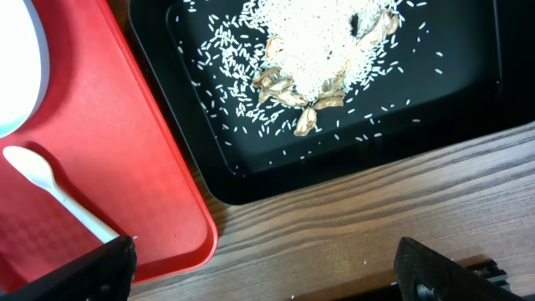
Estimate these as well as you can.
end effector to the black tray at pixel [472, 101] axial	15.1 cm
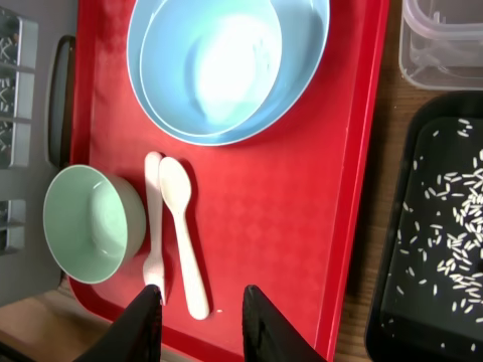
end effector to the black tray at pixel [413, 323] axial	10.1 cm
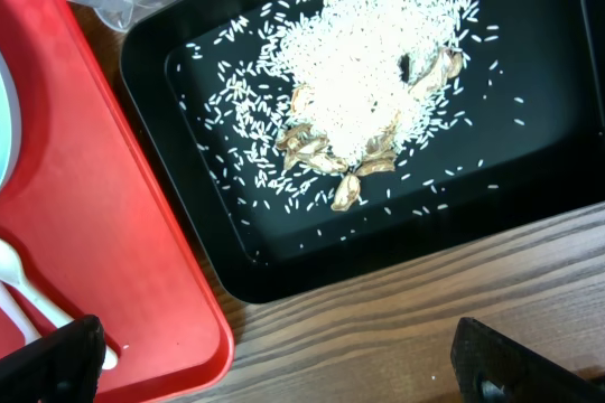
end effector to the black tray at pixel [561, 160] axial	14.7 cm
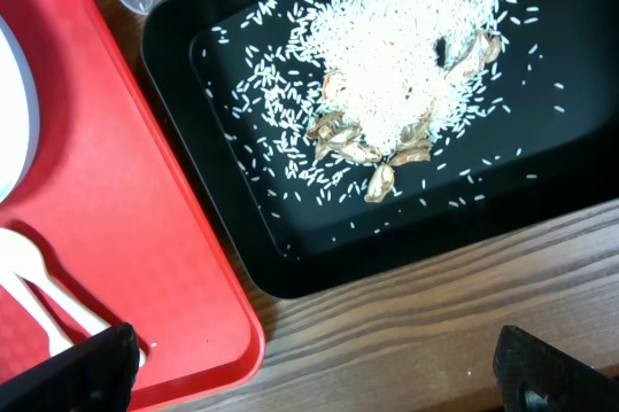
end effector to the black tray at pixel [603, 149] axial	14.9 cm
